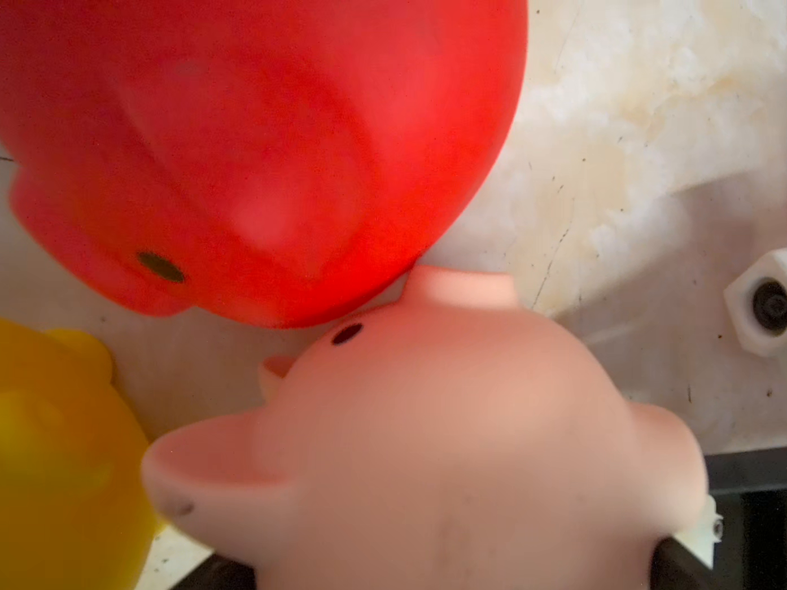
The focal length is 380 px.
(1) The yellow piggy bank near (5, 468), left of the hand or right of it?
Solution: left
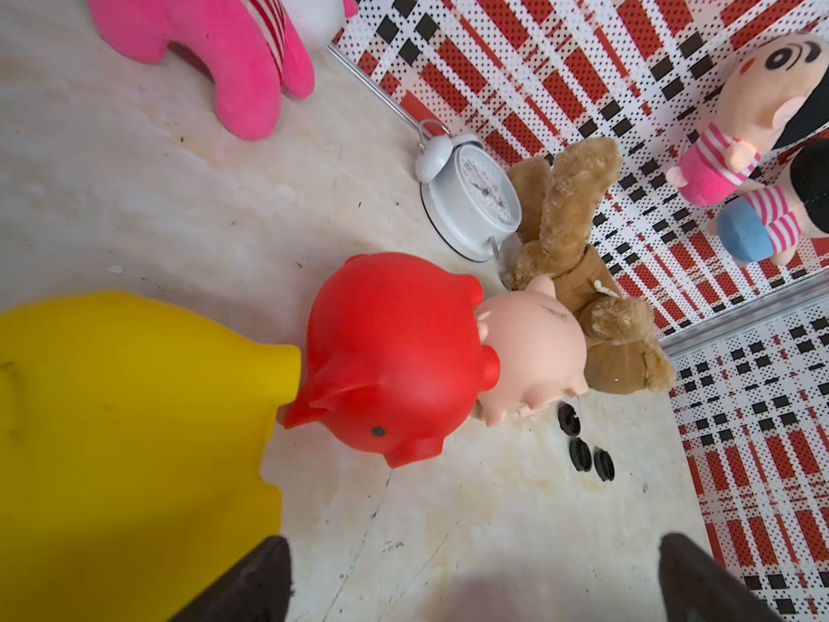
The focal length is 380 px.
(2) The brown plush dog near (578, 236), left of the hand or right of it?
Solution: right
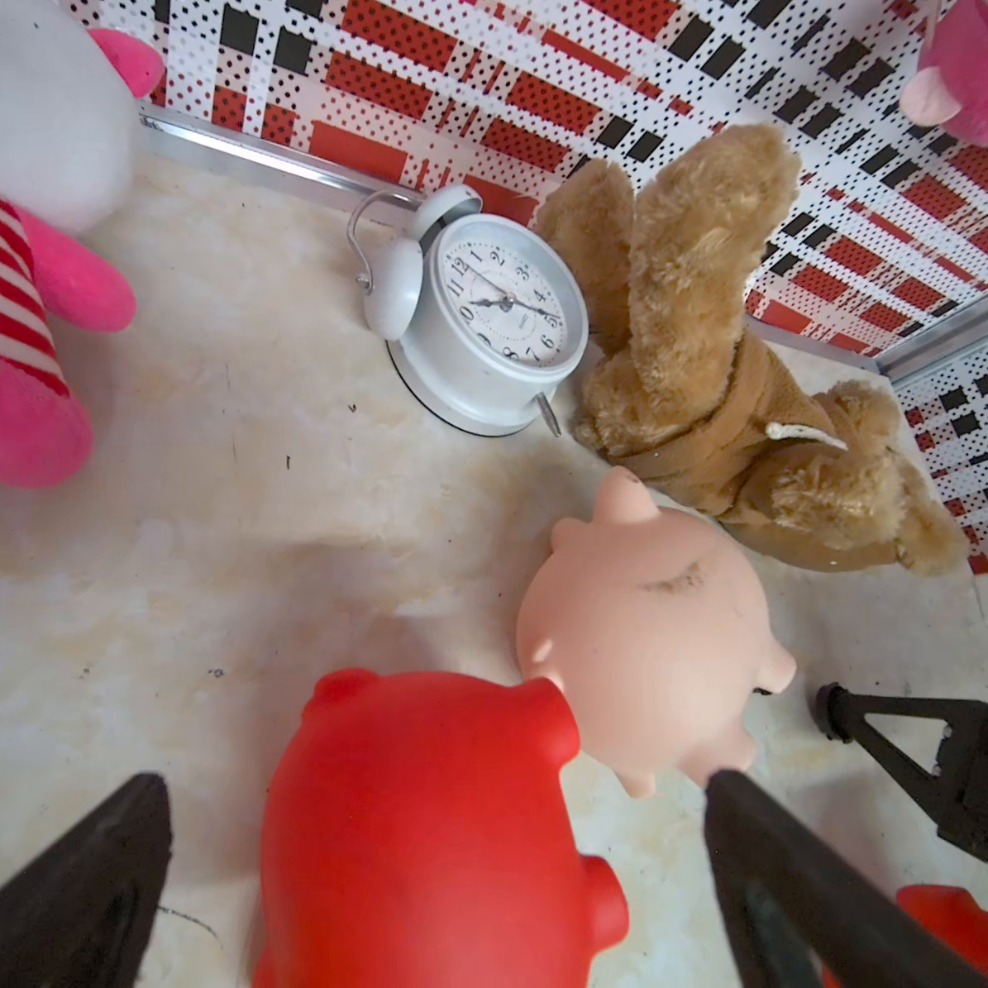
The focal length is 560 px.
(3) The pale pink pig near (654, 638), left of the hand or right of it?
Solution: right
